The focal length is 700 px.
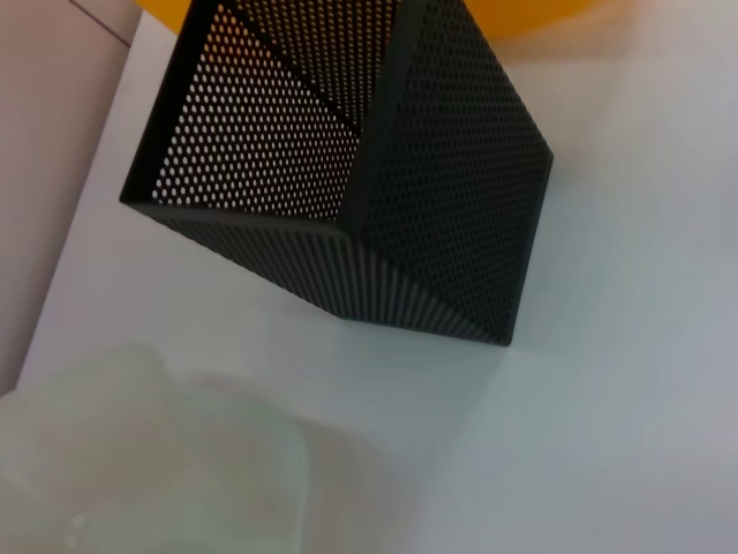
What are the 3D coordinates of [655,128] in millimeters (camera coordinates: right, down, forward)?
(97, -50, 233)

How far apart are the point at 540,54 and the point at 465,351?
0.116 meters

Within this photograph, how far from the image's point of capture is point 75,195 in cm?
39.0

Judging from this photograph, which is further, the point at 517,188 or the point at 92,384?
the point at 92,384

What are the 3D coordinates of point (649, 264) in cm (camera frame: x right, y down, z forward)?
(9.0, -0.5, 21.9)

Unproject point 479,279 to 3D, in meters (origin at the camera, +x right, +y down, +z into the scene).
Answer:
(0.035, 0.000, 0.206)

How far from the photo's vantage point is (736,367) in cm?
19.8

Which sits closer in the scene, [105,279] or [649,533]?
[649,533]

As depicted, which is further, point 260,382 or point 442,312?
point 260,382

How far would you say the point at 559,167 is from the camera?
245 millimetres

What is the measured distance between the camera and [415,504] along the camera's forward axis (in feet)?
0.760

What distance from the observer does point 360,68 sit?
0.221 m

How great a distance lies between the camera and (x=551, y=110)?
0.835 feet

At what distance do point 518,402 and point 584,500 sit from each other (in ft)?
0.114

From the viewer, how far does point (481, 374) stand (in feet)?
0.770

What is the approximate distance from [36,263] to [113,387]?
0.134m

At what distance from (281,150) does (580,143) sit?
10.3cm

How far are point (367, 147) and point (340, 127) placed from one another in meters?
0.111

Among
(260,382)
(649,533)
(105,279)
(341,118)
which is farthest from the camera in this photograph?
(105,279)

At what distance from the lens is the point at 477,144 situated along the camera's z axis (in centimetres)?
19.4

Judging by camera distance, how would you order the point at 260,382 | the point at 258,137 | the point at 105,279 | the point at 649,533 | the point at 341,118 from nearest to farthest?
1. the point at 649,533
2. the point at 258,137
3. the point at 341,118
4. the point at 260,382
5. the point at 105,279

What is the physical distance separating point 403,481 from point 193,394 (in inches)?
3.96

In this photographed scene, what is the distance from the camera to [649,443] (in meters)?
0.203
